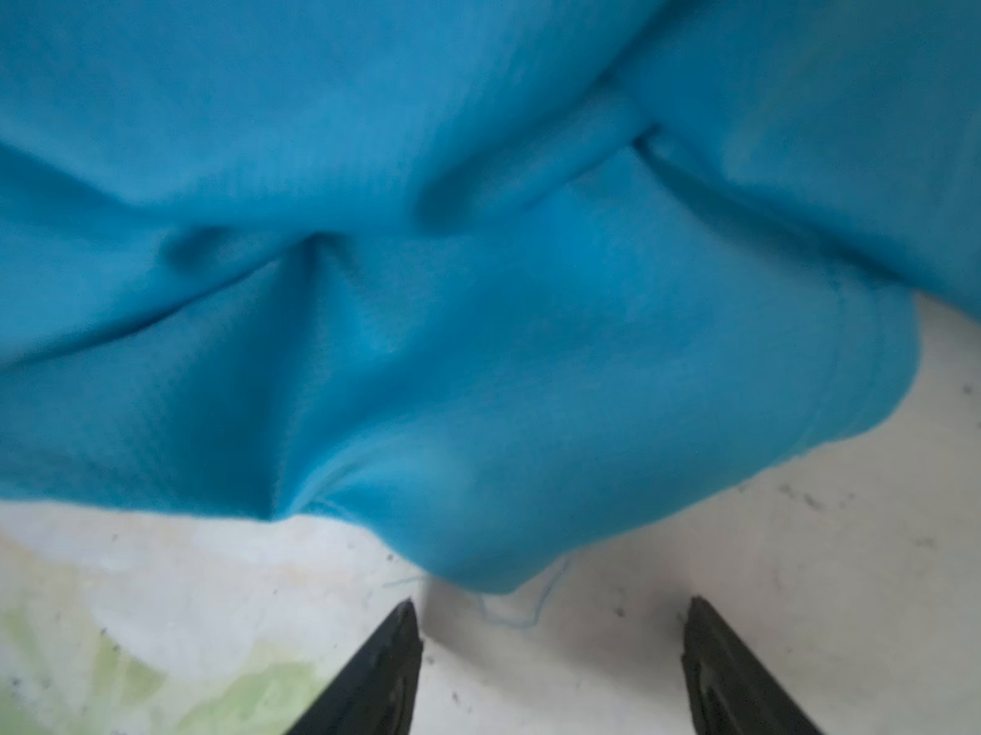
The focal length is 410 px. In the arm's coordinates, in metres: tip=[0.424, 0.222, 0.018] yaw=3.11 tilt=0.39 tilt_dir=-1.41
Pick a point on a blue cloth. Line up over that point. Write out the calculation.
Blue cloth: at (461, 277)
Spot straight below the gripper: (547, 612)
Offset right in the picture ≈ -0.017 m
Offset up in the picture ≈ 0.071 m
Picture right, in the arm's axes = (cos(yaw), sin(yaw)) = (cos(3.11), sin(3.11)) = (-1.000, 0.032)
Picture up, in the arm's axes = (-sin(yaw), cos(yaw)) = (-0.032, -1.000)
Move = offset right × picture right + offset up × picture up = -0.017 × (-1.000, 0.032) + 0.071 × (-0.032, -1.000) = (0.015, -0.072) m
Target = tip + move = (0.424, 0.222) + (0.015, -0.072) = (0.439, 0.150) m
Distance to move = √(0.015² + (-0.072)²) = 0.074 m
Lined up before moving (within 0.02 m)? 0.074 ≥ 0.02, so no
